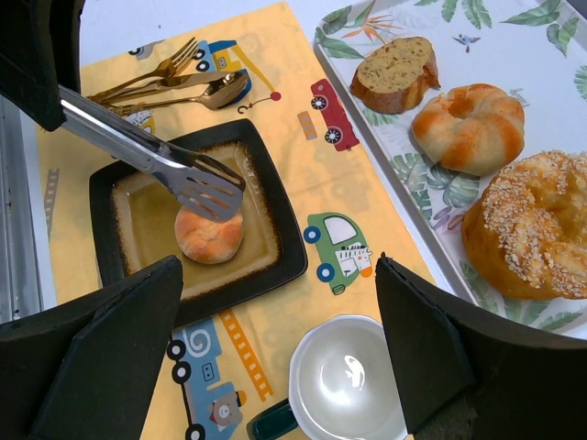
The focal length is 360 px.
Report the depth value at the seeded bun seen at (527, 229).
[A] 437 mm [B] 279 mm
Answer: [B]
For this image, determine the depth of the twisted roll seen at (468, 115).
[A] 387 mm [B] 221 mm [C] 126 mm [D] 72 mm
Answer: [A]
More than 330 mm between the camera and the bread slice seen at (394, 73)?
[A] Yes [B] No
Answer: [A]
From the camera's point of view, how much farther is pixel (388, 23) than the cup seen at (348, 380)?
[A] 362 mm [B] 556 mm [C] 236 mm [D] 154 mm
Answer: [D]
Based on this photo, what's the distance between the twisted roll seen at (468, 115) and the seeded bun seen at (527, 229)?
[A] 164 mm [B] 82 mm [C] 20 mm [D] 41 mm
Answer: [A]
How much larger is the depth of the plate seen at (293, 247) than that of pixel (376, 426)?
[A] 97 mm [B] 207 mm
Answer: [A]
What's the distance to pixel (542, 144) from the camera position?
[A] 392 mm [B] 180 mm [C] 856 mm [D] 1869 mm
Answer: [A]
I'm trying to figure out if pixel (205, 23) or pixel (131, 253) is closer to the camera. Which?
[A] pixel (131, 253) [B] pixel (205, 23)
Answer: [A]
